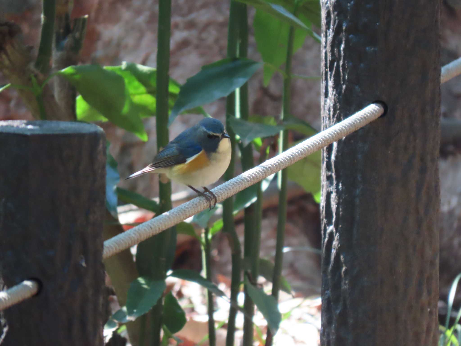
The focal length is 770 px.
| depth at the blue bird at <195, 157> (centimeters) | 93.9 |
